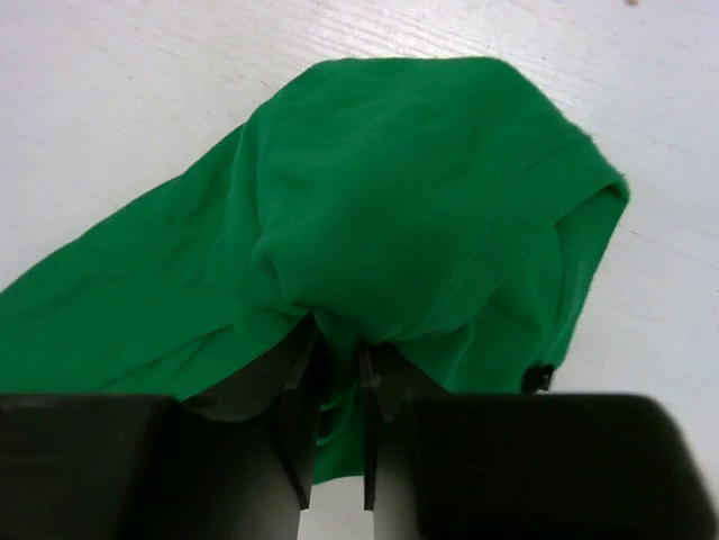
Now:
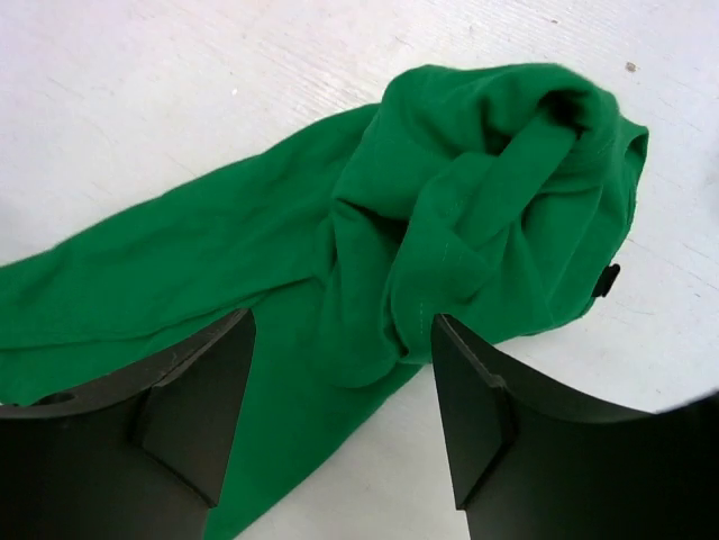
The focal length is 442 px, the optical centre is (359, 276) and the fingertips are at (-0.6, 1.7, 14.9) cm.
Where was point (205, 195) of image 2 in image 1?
[126, 232]
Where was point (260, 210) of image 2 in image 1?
[188, 244]
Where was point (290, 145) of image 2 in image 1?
[207, 164]
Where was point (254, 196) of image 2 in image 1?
[179, 228]
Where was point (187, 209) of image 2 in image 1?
[109, 251]
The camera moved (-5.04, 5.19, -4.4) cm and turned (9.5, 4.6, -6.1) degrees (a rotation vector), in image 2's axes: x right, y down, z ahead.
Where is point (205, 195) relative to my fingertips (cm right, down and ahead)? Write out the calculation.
In image 1: (126, 232)
Lens distortion: small
Corrected for the turn = (126, 232) rotated by (-9.5, -4.6, 6.1) degrees = (83, 278)
Shift in x = 83 - 205 = -122 px
Pixels from centre = 83 - 359 = -276 px
Depth = (focal length · move right - pixels from centre · move ahead) / shift = (442 · (-5.04) - (-276) · (-4.4)) / (-122) = (-2227.68 - 1214.4) / (-122) = -3442.08 / (-122) = 28.2 cm
Right of the camera ≈ -10.0 cm
Down from the camera ≈ -5.2 cm
Offset = (right, down, depth) - fingertips = (-10.0, -5.2, 28.2) - (-0.6, 1.7, 14.9) = (-9.4, -6.9, 13.3) cm
Between the fingers? no
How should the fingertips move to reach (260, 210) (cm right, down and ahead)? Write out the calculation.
In image 1: (188, 244)
Lens distortion: small
Corrected for the turn = (188, 244) rotated by (-9.5, -4.6, 6.1) degrees = (147, 297)
Shift in x = 147 - 260 = -113 px
Pixels from centre = 147 - 359 = -212 px
Depth = (focal length · move right - pixels from centre · move ahead) / shift = (442 · (-5.04) - (-212) · (-4.4)) / (-113) = (-2227.68 - 932.8) / (-113) = -3160.48 / (-113) = 28.0 cm
Right of the camera = (x - centre x) · depth / focal length = (260 - 359) · 28.0 / 442 = -6.3 cm
Down from the camera = (y - centre y) · depth / focal length = (210 - 276) · 28.0 / 442 = -4.2 cm
Offset = (right, down, depth) - fingertips = (-6.3, -4.2, 28.0) - (-0.6, 1.7, 14.9) = (-5.7, -5.9, 13.1) cm
Between the fingers? no
